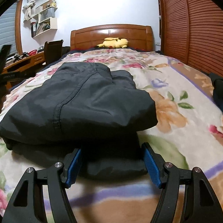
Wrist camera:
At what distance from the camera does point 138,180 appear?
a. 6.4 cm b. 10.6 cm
b.

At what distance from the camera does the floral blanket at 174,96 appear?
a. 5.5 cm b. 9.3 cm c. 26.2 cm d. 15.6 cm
c.

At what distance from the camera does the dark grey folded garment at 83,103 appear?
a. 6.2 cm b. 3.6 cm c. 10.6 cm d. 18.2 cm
c.

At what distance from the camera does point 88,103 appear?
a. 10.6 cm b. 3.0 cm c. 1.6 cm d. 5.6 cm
a.

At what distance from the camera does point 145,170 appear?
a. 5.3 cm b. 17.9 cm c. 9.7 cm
c.

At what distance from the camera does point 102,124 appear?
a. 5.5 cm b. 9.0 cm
b.

